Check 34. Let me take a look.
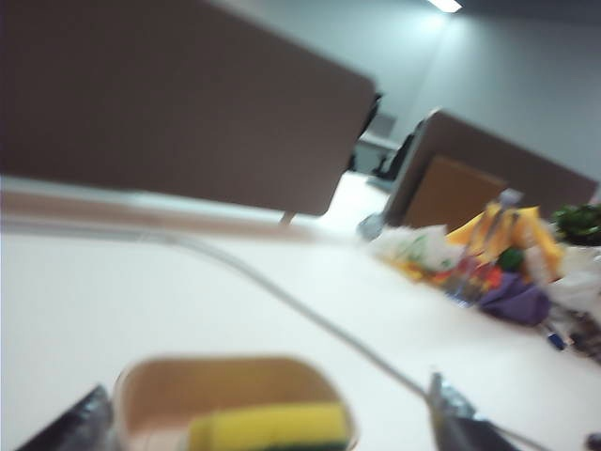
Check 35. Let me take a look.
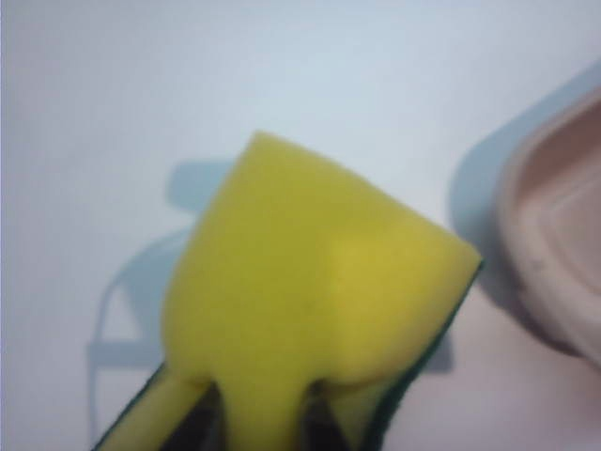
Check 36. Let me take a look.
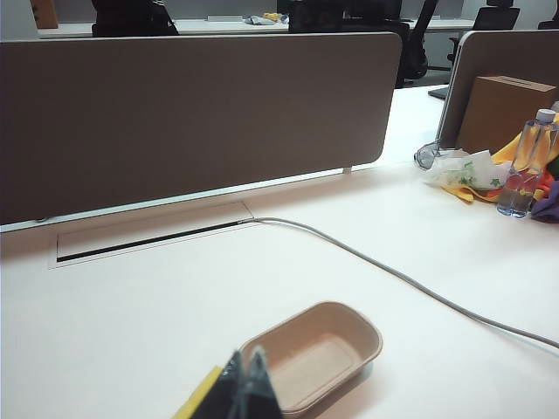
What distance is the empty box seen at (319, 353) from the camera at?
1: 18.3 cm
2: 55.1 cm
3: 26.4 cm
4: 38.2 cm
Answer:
2
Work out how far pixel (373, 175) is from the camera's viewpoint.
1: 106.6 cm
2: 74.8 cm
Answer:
1
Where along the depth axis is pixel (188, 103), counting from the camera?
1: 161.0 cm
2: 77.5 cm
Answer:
2
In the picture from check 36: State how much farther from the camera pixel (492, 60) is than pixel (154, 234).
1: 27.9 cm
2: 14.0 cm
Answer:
1
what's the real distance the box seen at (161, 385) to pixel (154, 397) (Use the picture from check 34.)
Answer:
0.9 cm
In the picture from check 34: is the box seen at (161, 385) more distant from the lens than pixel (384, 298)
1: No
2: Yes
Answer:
1
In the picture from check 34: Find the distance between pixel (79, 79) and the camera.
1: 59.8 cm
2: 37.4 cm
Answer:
1
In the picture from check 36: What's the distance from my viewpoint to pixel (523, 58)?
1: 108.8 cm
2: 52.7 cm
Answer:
1
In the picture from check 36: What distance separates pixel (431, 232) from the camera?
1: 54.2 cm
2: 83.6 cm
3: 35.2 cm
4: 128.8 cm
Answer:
2
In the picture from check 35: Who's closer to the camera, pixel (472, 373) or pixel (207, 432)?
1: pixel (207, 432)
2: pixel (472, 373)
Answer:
1
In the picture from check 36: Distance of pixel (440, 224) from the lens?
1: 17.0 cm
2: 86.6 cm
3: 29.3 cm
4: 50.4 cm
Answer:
2
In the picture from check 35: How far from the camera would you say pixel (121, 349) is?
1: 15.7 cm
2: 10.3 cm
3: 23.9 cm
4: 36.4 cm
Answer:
3
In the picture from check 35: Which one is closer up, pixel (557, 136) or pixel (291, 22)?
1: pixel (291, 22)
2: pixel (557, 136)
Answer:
2
